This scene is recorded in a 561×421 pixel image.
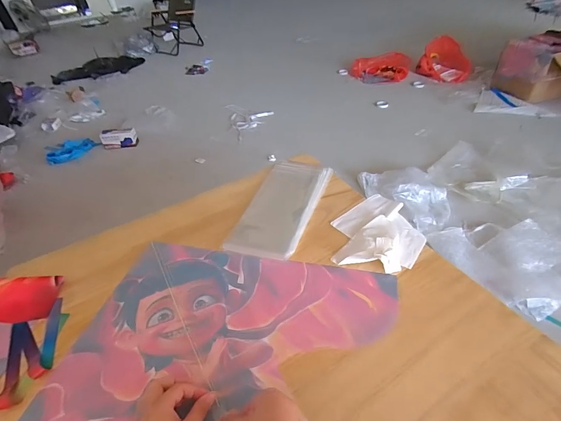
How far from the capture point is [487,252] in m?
1.19

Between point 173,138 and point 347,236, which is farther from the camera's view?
point 173,138

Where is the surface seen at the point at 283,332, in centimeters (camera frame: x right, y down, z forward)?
(0.5, 20.3, 53.5)

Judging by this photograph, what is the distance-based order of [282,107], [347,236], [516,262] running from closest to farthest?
[347,236] < [516,262] < [282,107]

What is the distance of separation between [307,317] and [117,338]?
32.6cm

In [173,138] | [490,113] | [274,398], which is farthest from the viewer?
[173,138]

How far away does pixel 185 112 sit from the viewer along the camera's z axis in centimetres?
228.9

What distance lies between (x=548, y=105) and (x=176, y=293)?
2236mm

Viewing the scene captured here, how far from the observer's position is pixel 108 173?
1.66m

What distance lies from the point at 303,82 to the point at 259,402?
2464mm

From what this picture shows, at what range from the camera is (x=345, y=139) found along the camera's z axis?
76.00 inches

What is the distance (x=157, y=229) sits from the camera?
0.75 meters

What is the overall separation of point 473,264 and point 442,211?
256mm

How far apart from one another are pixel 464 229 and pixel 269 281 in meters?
1.01

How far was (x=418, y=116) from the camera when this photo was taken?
6.174 feet

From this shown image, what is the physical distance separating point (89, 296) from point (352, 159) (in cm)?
149.4

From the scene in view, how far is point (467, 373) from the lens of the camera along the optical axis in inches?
18.54

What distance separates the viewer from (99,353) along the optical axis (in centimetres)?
53.0

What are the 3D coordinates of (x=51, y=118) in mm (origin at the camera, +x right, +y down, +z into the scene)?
(-1674, -671, 2355)

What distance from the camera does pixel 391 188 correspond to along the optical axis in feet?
4.76

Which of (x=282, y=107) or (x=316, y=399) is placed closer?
(x=316, y=399)

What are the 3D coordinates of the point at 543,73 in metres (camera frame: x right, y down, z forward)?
(1.390, -0.725, 1.700)

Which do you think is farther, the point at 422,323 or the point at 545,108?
the point at 545,108
